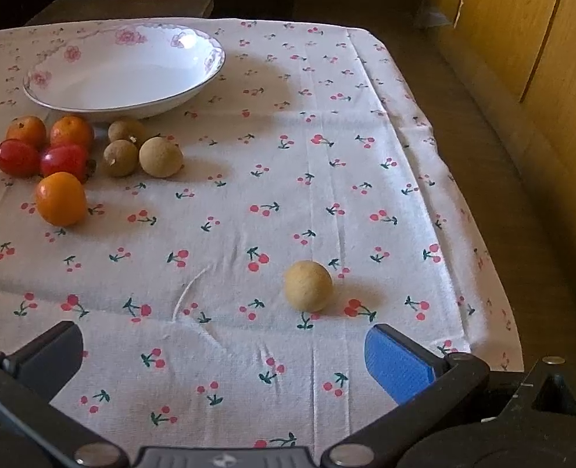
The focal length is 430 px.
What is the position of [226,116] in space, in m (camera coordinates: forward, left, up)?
(0.355, 0.051, 0.100)

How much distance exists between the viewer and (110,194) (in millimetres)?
278

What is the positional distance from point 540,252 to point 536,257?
0.017 m

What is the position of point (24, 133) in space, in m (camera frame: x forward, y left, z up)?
(0.283, 0.201, 0.078)

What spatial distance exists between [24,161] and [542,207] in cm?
82.2

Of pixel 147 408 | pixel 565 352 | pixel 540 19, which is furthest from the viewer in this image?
pixel 540 19

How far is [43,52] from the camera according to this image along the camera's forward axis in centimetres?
42.4

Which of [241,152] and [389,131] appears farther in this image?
[389,131]

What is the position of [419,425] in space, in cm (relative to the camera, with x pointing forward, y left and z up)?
(6.6, -2.3, -3.2)

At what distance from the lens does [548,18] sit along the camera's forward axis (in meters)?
0.657

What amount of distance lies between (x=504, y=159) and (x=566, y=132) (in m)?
0.221

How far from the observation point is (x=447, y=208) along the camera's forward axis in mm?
305

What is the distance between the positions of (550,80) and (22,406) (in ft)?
2.927

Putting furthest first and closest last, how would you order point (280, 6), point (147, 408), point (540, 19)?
point (280, 6), point (540, 19), point (147, 408)

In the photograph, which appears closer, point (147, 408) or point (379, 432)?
point (379, 432)

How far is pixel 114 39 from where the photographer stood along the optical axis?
15.72 inches

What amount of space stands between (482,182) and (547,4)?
1.288 ft

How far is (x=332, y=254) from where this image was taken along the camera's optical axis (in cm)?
26.7

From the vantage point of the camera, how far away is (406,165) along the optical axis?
32.9 centimetres

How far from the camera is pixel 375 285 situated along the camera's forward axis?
25.5 centimetres

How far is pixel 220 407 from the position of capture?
0.195m

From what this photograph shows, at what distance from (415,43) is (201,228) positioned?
122.1 cm

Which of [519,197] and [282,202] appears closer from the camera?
[282,202]
